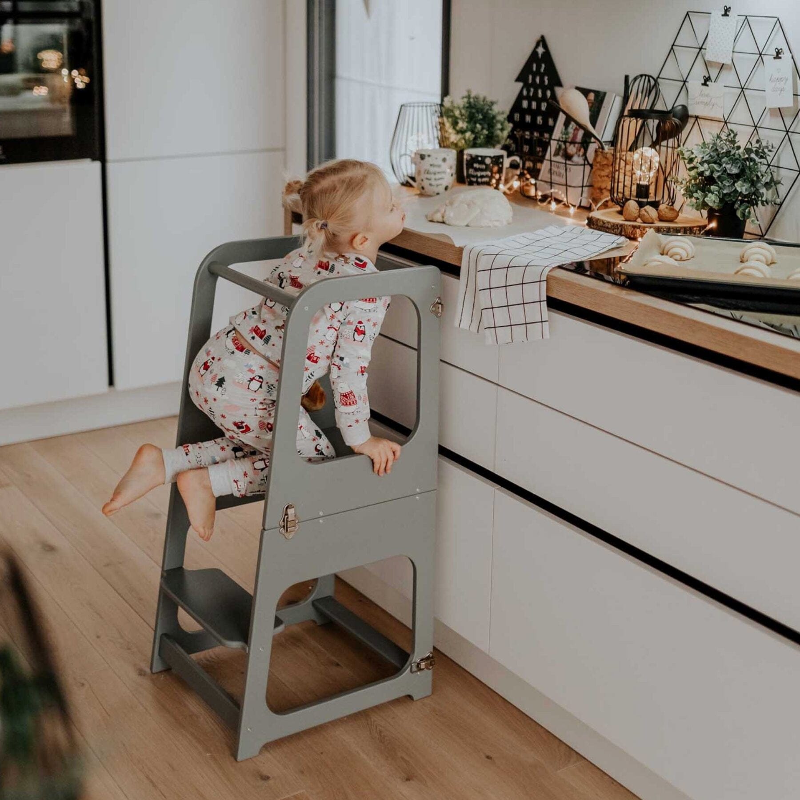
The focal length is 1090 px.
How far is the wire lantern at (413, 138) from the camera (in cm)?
264.1
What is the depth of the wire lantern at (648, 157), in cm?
219.3
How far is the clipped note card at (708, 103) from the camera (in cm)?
223.4
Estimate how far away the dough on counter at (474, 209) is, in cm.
212.1
